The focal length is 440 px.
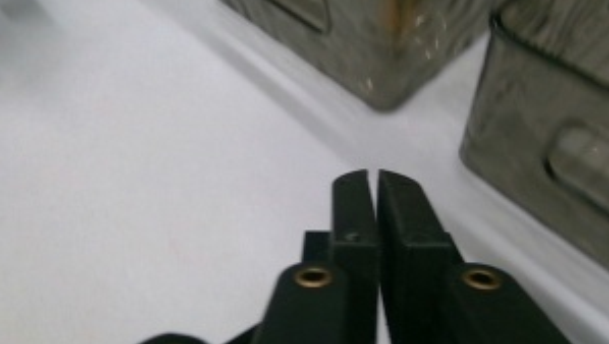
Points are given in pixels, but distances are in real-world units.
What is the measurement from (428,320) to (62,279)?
17.9 centimetres

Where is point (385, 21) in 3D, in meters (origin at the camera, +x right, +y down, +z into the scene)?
(0.031, -0.058, 0.168)

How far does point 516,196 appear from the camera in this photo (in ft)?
0.576

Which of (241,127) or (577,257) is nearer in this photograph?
(577,257)

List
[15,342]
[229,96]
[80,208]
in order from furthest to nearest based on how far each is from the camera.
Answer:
[229,96] > [80,208] > [15,342]

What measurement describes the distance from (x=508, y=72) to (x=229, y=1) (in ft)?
0.606

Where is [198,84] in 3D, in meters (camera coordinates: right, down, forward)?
(-0.057, -0.048, 0.245)

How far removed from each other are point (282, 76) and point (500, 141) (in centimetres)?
12.0

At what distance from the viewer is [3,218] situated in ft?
0.724

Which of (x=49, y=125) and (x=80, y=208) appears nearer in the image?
(x=80, y=208)

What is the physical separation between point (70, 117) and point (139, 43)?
0.059m

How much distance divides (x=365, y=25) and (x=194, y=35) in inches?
5.06

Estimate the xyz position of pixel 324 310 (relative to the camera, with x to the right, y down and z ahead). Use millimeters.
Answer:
(3, 19, 60)

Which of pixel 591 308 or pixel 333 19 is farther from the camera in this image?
pixel 333 19

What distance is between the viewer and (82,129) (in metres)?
0.242

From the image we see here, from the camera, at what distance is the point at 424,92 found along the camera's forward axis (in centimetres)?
21.6

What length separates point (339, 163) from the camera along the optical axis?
8.01 inches

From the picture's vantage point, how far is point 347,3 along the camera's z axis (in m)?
0.174

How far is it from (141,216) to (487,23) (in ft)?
0.641

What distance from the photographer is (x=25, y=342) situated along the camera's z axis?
0.609 feet

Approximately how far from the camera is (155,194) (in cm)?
21.2

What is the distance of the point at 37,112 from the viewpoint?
255 millimetres

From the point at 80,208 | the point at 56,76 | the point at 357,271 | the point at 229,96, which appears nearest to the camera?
the point at 357,271
